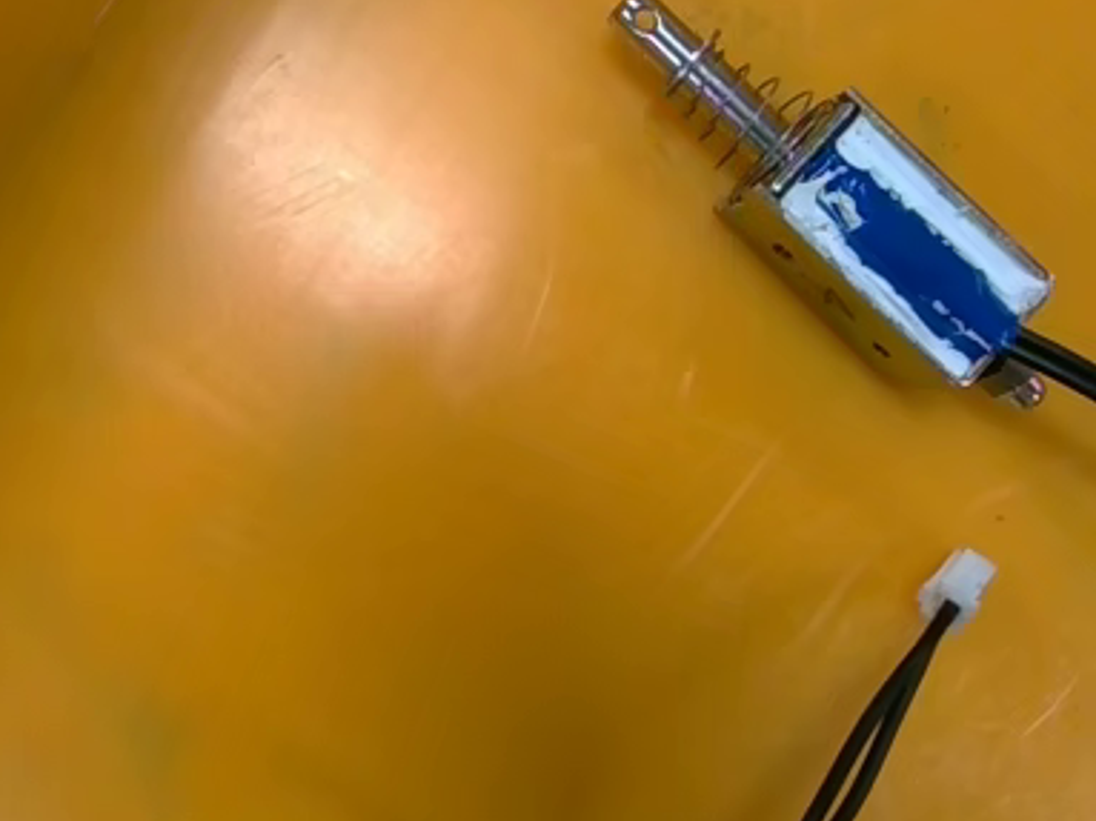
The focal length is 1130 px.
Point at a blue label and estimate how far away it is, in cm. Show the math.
Location: (888, 241)
Endpoints: (813, 159), (1003, 349)
Size in pixels = √((1003 - 813)² + (349 - 159)²) = 269 px
Physical size ≈ 2.7 cm
Depth = focal length · physical size / size in pixels = 1130 · 2.7 / 269 = 11.3 cm
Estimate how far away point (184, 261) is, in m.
0.128
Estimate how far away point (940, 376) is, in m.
0.116
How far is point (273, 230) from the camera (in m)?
0.127
